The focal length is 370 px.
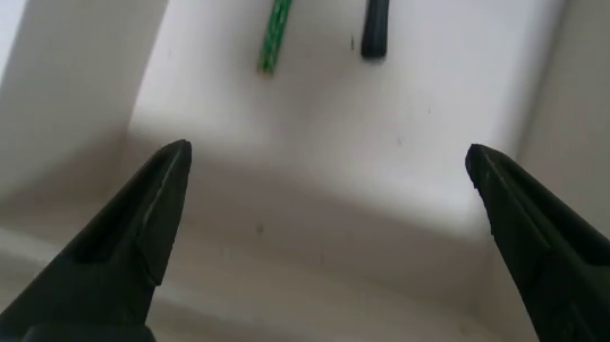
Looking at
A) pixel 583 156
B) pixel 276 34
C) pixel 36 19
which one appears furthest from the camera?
pixel 276 34

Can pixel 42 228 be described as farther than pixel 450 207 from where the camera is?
No

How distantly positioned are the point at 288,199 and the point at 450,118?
15.4cm

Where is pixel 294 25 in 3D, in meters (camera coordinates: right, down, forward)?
(-0.009, -0.124, 0.309)

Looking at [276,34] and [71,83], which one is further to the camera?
[276,34]

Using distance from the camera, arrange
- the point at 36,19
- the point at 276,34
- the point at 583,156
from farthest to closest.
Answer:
the point at 276,34, the point at 583,156, the point at 36,19

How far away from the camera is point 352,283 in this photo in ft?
1.00

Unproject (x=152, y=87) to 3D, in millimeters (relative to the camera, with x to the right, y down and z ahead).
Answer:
(-129, -71, 310)

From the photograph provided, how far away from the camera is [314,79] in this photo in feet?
1.02

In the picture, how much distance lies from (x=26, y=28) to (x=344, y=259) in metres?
0.26

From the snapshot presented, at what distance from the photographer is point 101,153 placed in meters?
0.28

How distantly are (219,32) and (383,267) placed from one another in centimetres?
24.3

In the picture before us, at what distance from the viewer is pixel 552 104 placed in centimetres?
27.6

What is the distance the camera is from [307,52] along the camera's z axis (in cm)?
31.0

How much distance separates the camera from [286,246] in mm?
313

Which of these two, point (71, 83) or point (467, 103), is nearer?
point (71, 83)

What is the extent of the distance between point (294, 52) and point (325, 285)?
7.52 inches

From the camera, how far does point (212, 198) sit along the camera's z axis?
313 millimetres

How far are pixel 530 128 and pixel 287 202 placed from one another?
0.21m

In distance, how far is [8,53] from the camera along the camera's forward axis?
0.562 feet

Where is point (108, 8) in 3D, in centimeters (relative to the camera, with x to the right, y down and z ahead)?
(-12.7, -10.5, 23.3)

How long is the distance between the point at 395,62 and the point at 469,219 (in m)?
0.15

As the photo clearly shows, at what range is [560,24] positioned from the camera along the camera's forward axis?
29.6 cm
